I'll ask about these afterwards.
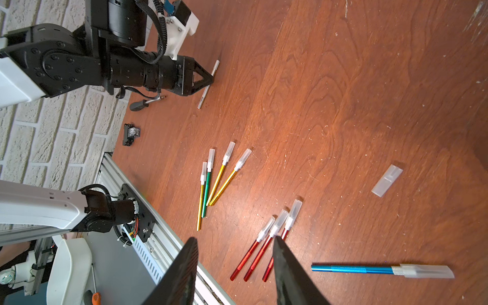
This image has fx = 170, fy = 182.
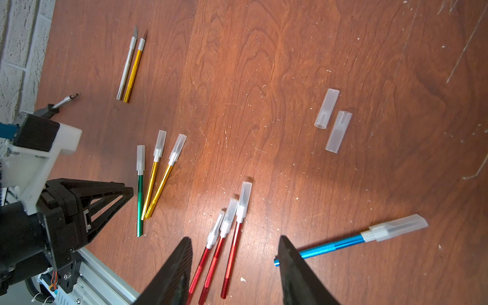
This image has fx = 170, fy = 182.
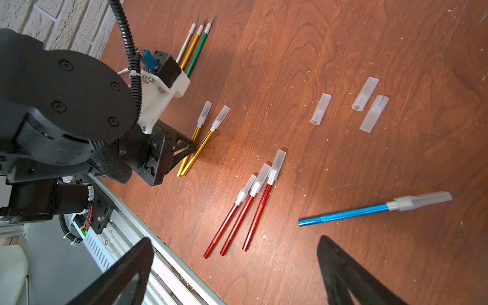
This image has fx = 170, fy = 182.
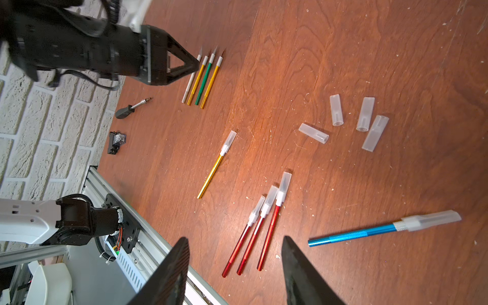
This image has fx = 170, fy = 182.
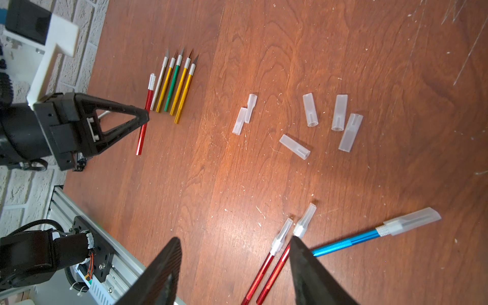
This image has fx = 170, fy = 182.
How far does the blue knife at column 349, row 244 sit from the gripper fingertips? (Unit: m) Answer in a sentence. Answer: The gap between the jaw tips and the blue knife at column 349, row 244 is about 0.158 m.
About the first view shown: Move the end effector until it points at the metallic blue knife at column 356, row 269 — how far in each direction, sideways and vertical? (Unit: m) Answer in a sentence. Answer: The planar move that aligns the end effector with the metallic blue knife at column 356, row 269 is 0.157 m to the right and 0.142 m down.
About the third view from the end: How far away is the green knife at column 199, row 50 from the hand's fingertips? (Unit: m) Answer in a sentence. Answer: The green knife at column 199, row 50 is located 0.357 m from the end effector's fingertips.
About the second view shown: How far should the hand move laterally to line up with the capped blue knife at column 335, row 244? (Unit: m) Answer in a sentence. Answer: The arm's lateral step to align the jaws with the capped blue knife at column 335, row 244 is 0.100 m to the right.
